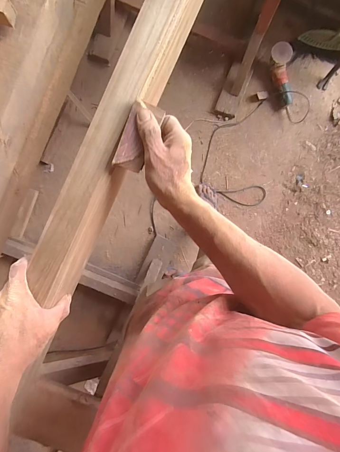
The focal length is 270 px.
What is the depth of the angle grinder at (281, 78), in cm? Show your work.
Opposite edges: (285, 41), (283, 106)
Physical size ~ 30.3 cm
Size in the image = sqrt((285 - 283)**2 + (106 - 41)**2) = 65 px
Depth = focal length * physical size / size in the image = 270 * 30.3 / 65 = 125.9 cm
